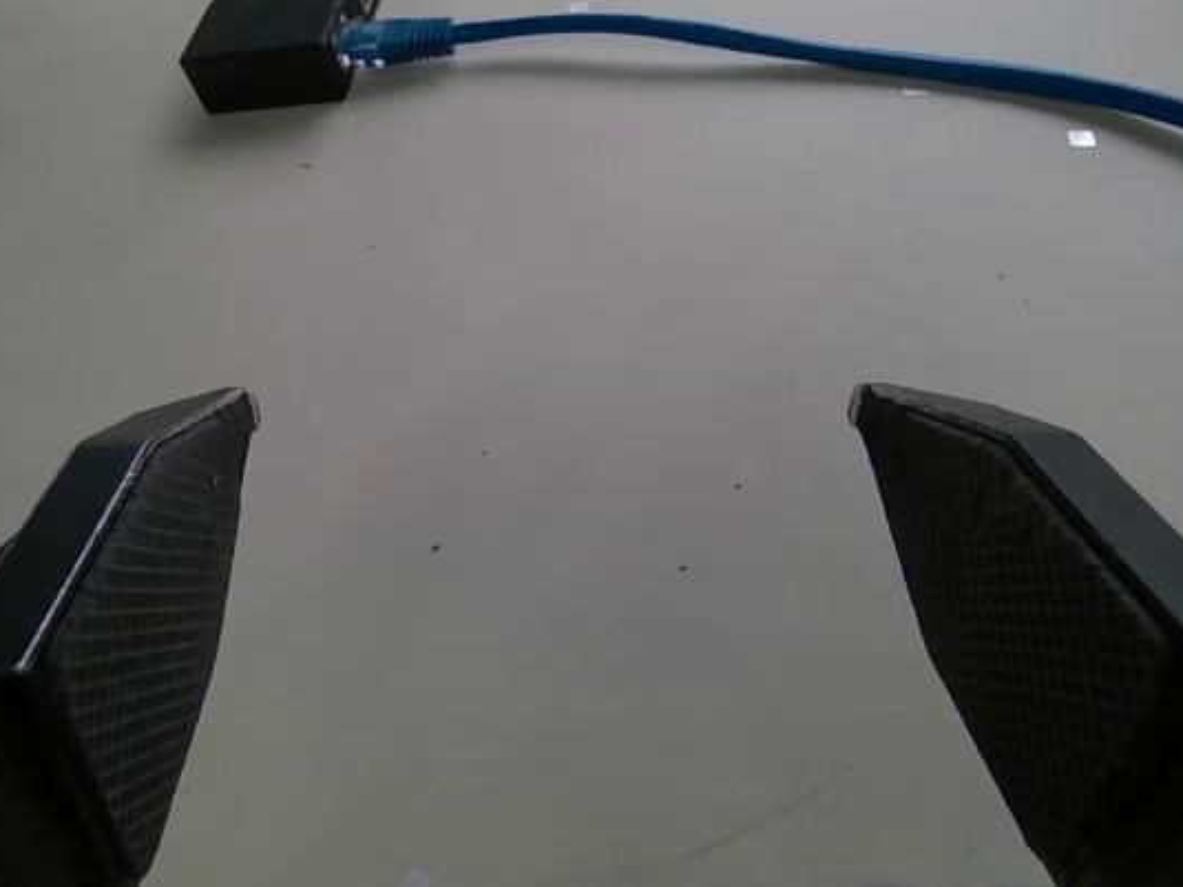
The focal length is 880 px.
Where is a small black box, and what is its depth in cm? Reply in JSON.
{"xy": [262, 49], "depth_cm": 23.6}
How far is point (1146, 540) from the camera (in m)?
0.063
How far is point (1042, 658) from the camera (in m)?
0.069
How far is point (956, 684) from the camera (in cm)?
8.1
